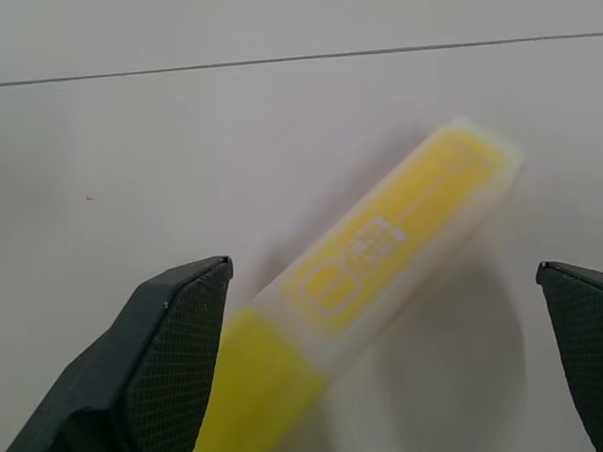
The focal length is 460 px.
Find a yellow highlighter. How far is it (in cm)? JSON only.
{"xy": [302, 330], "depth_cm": 9.8}
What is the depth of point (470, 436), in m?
0.096
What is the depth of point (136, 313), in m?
0.067
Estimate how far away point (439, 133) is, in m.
0.125
